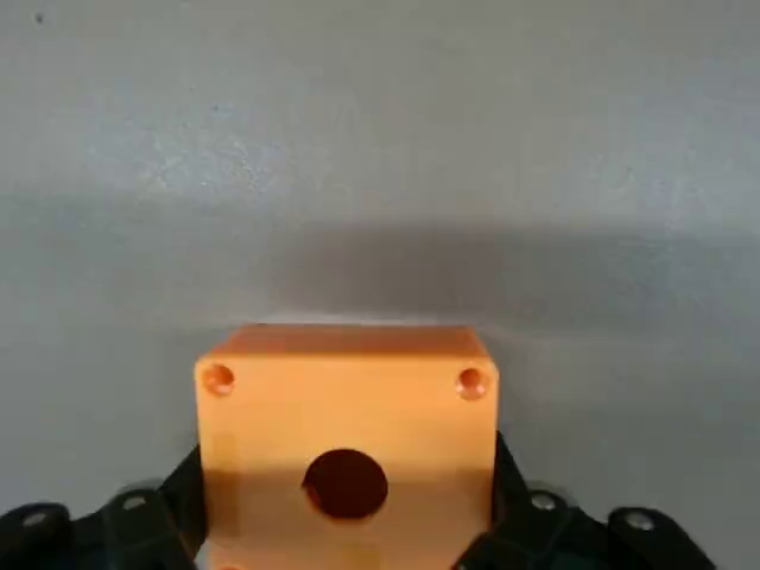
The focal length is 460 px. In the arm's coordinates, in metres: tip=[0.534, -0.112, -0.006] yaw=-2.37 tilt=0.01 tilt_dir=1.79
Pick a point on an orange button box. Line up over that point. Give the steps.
Orange button box: at (403, 415)
Spot straight below the gripper: (357, 440)
Offset right in the picture: about 0.014 m
Offset up in the picture: about 0.026 m
Picture right, in the arm's axes = (cos(yaw), sin(yaw)) = (cos(-2.37), sin(-2.37)) = (-0.717, -0.697)
Picture up, in the arm's axes = (-sin(yaw), cos(yaw)) = (0.697, -0.717)
Move = offset right * picture right + offset up * picture up = 0.014 * (-0.717, -0.697) + 0.026 * (0.697, -0.717) = (0.008, -0.028) m
Goal = tip + move = (0.534, -0.112) + (0.008, -0.028) = (0.542, -0.140) m
Distance to move = sqrt(0.008^2 + (-0.028)^2) = 0.029 m
Lined up before the move (within 0.02 m)? 0.029 >= 0.02, so no
